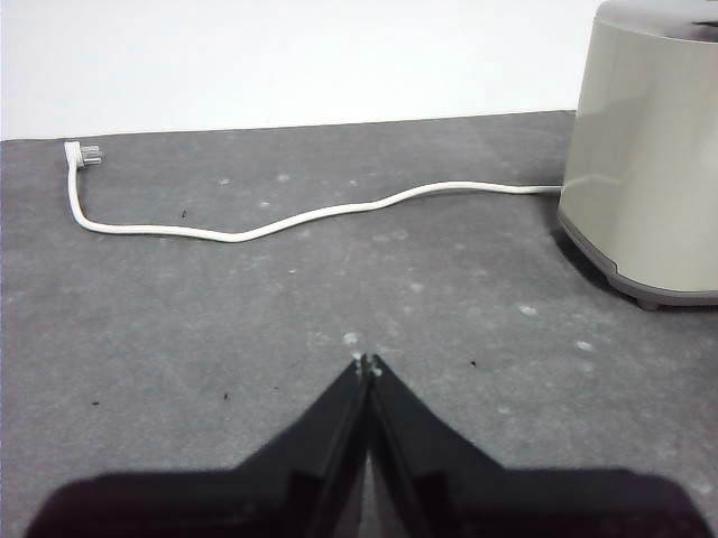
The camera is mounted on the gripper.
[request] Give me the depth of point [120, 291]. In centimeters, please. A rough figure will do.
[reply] Looks like 39 cm.
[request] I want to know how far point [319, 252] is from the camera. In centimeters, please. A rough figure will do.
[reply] Maybe 43 cm.
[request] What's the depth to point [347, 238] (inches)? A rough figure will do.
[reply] Maybe 18 in.
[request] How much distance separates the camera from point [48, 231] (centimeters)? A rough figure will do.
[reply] Maybe 48 cm.
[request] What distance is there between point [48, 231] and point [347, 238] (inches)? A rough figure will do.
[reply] Best guess: 11 in.
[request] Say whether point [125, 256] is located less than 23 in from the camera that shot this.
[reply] Yes
